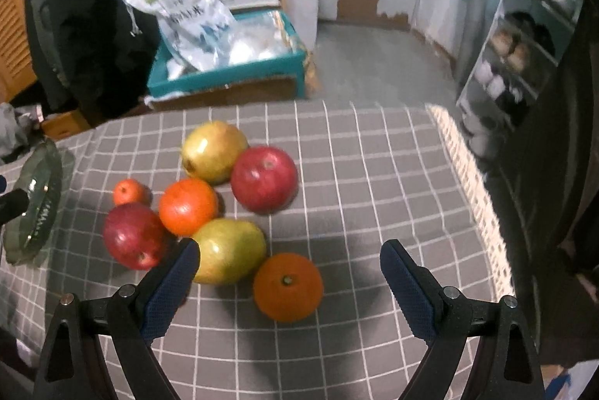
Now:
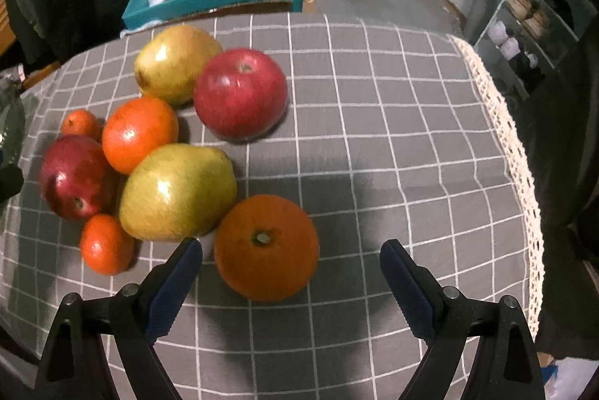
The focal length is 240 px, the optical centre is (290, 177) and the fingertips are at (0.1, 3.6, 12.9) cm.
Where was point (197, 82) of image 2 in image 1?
[234, 172]
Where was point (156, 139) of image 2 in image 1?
[205, 212]
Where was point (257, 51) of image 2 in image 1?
[276, 148]
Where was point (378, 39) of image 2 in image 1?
[367, 122]
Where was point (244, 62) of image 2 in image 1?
[267, 159]
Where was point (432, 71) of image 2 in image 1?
[410, 143]
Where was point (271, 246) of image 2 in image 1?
[292, 285]
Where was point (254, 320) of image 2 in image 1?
[279, 338]
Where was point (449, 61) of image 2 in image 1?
[425, 133]
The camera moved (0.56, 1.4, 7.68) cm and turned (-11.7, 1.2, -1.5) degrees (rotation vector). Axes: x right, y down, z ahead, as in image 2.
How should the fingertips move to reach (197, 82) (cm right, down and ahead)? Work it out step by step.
Match in image 1: (234, 172)
Lens distortion: too large to triangulate
Depth: about 15.3 cm
Right of the camera: about -6.7 cm
Down from the camera: about -6.8 cm
From the fingertips = (right, down, depth) - fingertips = (-6.7, -6.8, 15.3) - (0.1, 3.6, 12.9) = (-6.8, -10.4, 2.4) cm
Between the fingers? no
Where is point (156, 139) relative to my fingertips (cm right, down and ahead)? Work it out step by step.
Match in image 1: (205, 212)
Lens distortion: too large to triangulate
Depth: about 14.8 cm
Right of the camera: about -9.4 cm
Down from the camera: about -2.7 cm
From the fingertips = (right, down, depth) - fingertips = (-9.4, -2.7, 14.8) - (0.1, 3.6, 12.9) = (-9.5, -6.3, 1.9) cm
Between the fingers? no
